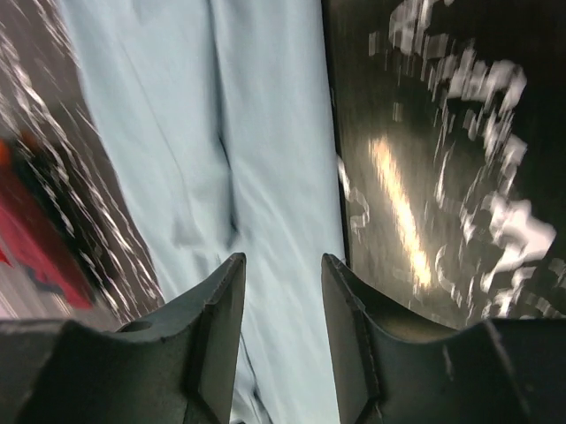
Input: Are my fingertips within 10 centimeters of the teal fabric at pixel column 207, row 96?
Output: nope
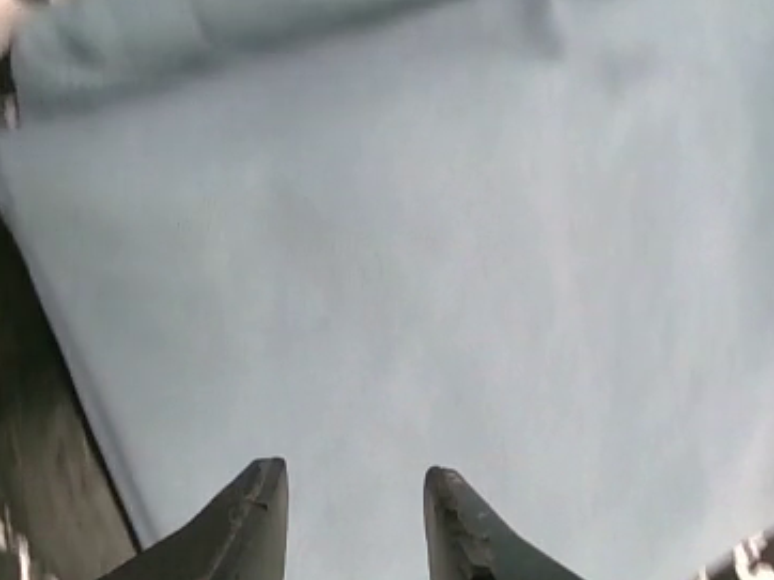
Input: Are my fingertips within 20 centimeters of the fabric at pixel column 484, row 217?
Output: yep
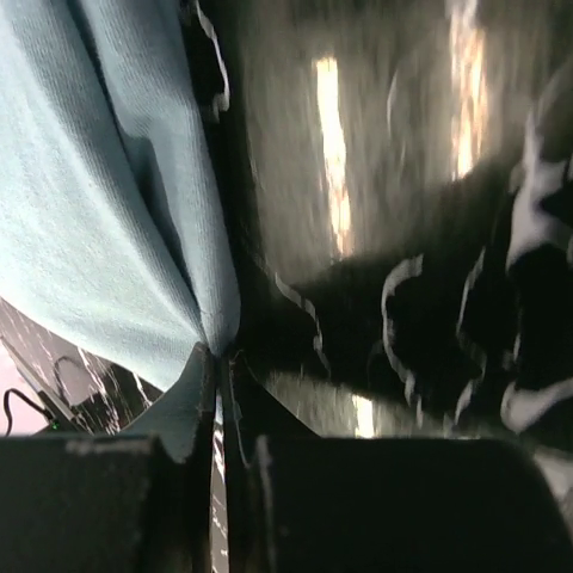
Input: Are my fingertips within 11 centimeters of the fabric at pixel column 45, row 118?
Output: yep
